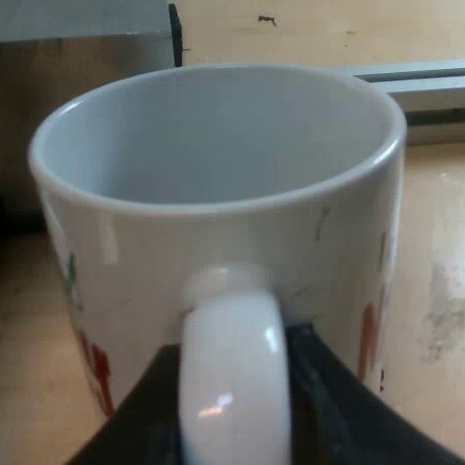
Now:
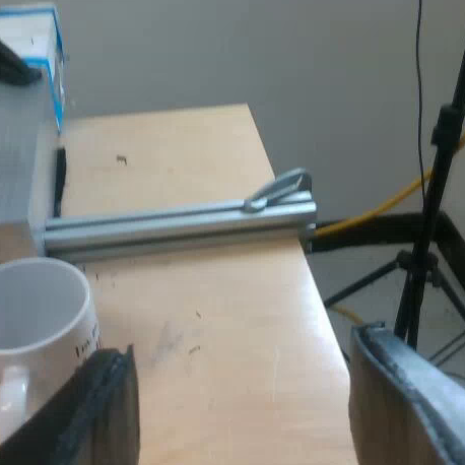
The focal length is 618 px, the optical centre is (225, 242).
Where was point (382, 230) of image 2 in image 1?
out of view
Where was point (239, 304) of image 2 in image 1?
out of view
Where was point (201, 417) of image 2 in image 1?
out of view
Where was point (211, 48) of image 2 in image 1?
out of view
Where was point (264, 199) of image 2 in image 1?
out of view
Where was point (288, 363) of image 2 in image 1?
out of view
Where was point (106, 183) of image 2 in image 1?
[249, 48]
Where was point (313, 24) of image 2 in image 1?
out of view
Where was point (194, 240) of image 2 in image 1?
[438, 123]
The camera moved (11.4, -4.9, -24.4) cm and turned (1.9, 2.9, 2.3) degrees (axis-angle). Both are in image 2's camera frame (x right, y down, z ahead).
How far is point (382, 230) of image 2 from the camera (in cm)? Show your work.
Same point in image 1: out of view, so can't triangulate
Estimated depth ≈ 173.4 cm
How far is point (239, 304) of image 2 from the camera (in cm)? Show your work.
Same point in image 1: out of view, so can't triangulate
Estimated depth ≈ 50.8 cm
